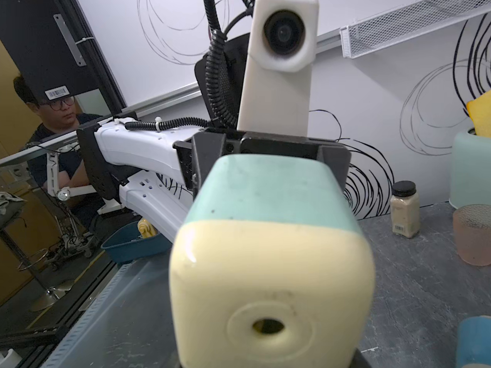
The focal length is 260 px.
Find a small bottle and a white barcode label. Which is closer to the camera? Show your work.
Small bottle: at (403, 201), depth: about 51.3 cm
White barcode label: at (56, 92), depth: about 69.4 cm
Comparison: 51.3 < 69.4
Closer: small bottle
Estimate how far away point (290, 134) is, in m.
0.170
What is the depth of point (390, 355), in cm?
36.7
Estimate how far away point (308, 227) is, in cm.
6.3
